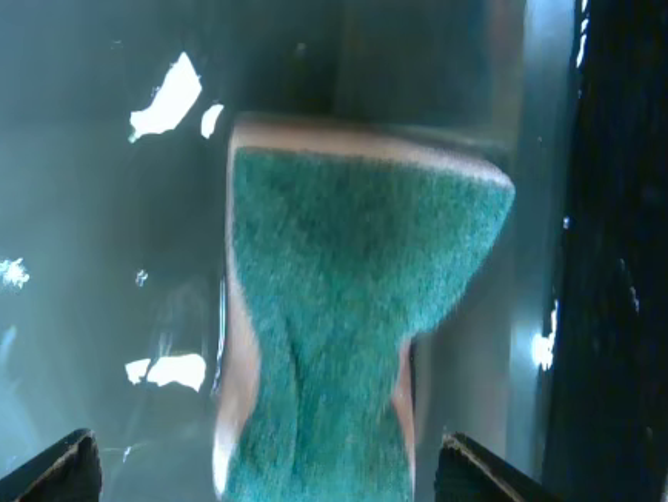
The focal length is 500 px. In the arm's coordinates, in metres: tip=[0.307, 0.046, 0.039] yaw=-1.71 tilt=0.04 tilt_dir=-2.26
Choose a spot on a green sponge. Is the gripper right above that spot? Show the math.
Green sponge: pixel (348, 308)
Spot straight below the gripper: (263, 402)
Error right in the picture ≈ 0.017 m
Error up in the picture ≈ 0.024 m
Picture right, in the arm's axes = (cos(yaw), sin(yaw)) = (cos(-1.71), sin(-1.71)) = (-0.139, -0.990)
Picture up, in the arm's axes = (-sin(yaw), cos(yaw)) = (0.990, -0.139)
Move = error right × picture right + error up × picture up = 0.017 × (-0.139, -0.990) + 0.024 × (0.990, -0.139) = (0.021, -0.020) m
Target = tip + move = (0.307, 0.046) + (0.021, -0.020) = (0.328, 0.026) m
Length of the move = √(0.021² + (-0.020)²) = 0.029 m
Lined up (within 0.02 m)? 0.029 ≥ 0.02, so no
